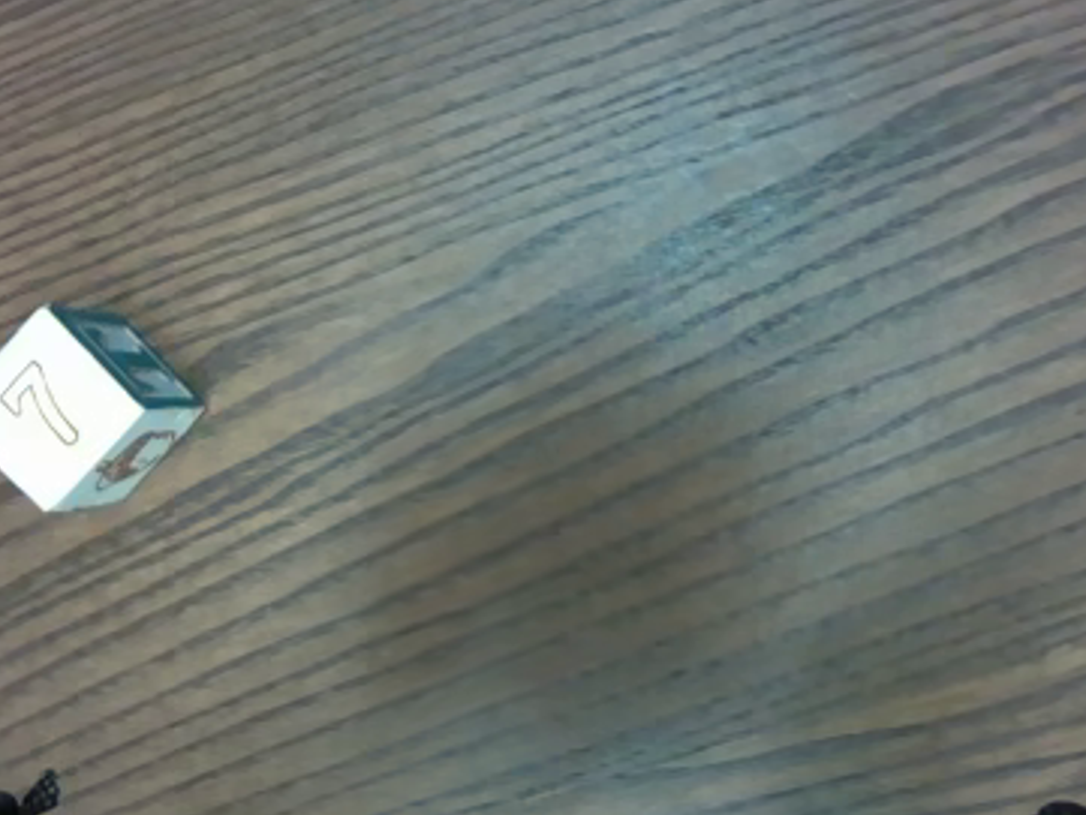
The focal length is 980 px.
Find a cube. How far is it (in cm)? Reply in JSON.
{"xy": [73, 410], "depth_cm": 18.9}
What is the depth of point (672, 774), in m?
0.216
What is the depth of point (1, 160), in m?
0.216
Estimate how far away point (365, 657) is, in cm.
22.0
